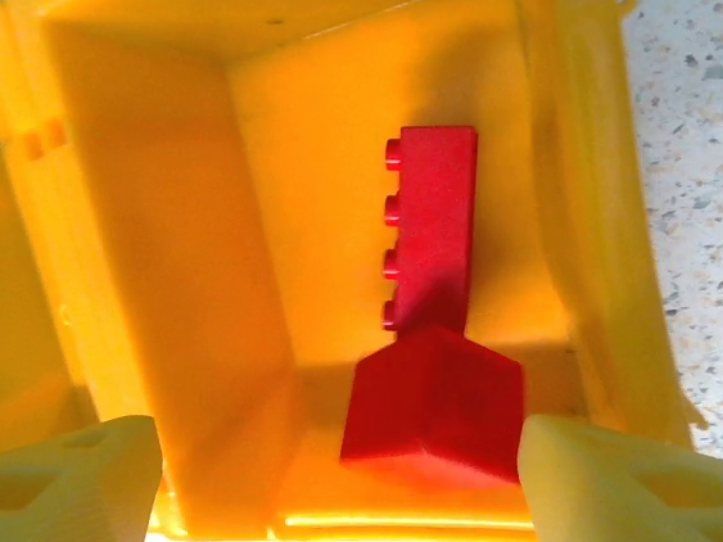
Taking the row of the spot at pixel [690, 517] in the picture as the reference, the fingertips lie above it.
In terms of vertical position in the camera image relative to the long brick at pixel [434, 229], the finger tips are further down.
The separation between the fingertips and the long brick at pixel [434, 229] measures 6.6 centimetres.
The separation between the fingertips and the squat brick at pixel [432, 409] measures 3.0 centimetres.
